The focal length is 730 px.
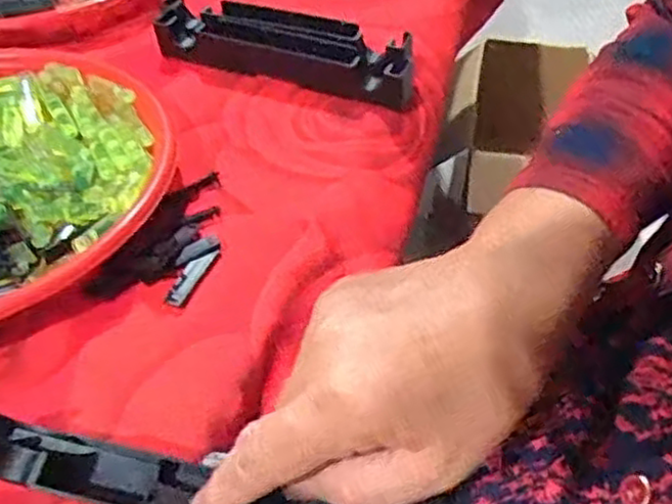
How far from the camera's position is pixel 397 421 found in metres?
0.24

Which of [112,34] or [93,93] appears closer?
[93,93]

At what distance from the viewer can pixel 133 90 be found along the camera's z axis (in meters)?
0.49

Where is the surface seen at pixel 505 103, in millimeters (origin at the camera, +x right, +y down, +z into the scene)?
(282, -246, 1185)

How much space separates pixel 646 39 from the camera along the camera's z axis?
1.120ft

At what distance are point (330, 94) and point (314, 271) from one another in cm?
16.5

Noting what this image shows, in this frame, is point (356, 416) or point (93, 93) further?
point (93, 93)

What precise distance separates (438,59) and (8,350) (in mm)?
368

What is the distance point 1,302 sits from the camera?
14.21 inches

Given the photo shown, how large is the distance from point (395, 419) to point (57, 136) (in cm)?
30.7

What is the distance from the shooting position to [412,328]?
0.25 m

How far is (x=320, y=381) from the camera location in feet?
0.80

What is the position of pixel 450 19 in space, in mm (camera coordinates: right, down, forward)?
(95, -194, 596)

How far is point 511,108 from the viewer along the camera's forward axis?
1.19 meters

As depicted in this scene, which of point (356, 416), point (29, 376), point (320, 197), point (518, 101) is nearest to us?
point (356, 416)

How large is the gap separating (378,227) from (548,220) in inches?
6.64

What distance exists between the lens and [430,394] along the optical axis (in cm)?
23.9

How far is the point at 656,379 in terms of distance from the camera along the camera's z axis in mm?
277

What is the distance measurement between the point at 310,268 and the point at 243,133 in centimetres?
13.4

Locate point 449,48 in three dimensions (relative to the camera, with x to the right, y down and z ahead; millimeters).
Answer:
(94, -168, 593)

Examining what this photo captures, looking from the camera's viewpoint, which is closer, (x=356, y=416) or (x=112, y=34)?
(x=356, y=416)

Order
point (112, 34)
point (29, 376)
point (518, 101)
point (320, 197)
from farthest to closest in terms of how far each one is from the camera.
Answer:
point (518, 101), point (112, 34), point (320, 197), point (29, 376)

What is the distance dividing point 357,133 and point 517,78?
78.6cm
